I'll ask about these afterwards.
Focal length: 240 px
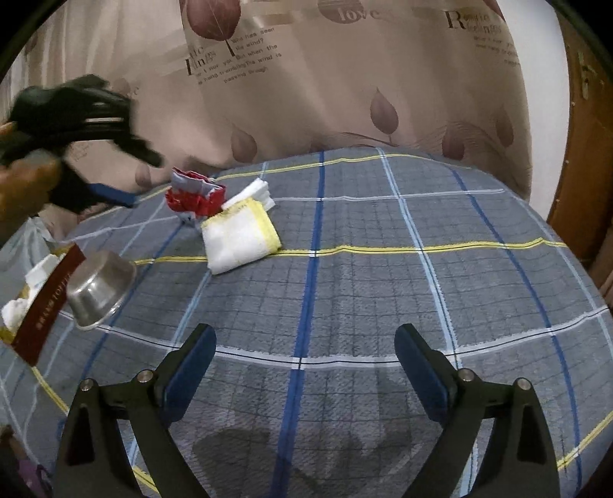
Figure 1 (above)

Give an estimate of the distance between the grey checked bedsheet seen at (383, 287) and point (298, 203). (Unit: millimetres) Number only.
167
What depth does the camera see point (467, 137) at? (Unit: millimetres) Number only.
349
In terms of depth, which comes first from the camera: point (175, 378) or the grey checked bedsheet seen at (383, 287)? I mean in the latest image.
point (175, 378)
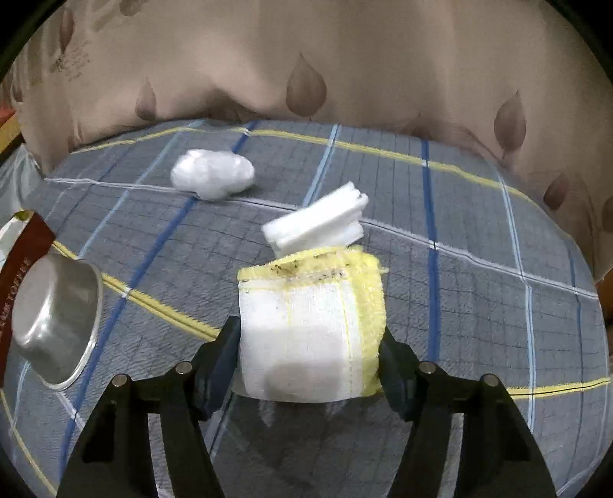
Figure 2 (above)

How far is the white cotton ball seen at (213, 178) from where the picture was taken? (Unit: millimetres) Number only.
168
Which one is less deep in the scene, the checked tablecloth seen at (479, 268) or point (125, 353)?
point (125, 353)
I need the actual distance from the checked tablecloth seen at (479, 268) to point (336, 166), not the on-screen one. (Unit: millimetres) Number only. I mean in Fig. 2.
156
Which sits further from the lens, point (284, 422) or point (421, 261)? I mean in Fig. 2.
point (421, 261)
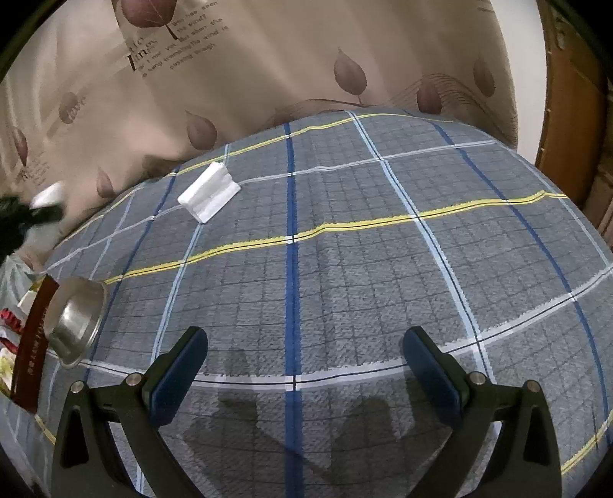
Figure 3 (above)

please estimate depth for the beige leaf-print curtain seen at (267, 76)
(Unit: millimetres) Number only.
275
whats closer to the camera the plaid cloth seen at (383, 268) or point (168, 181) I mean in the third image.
plaid cloth seen at (383, 268)
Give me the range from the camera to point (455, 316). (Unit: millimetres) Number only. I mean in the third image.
111
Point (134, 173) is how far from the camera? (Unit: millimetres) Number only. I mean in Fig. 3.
360
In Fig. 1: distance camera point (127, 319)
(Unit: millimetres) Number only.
184
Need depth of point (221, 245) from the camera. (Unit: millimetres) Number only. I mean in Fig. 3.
197
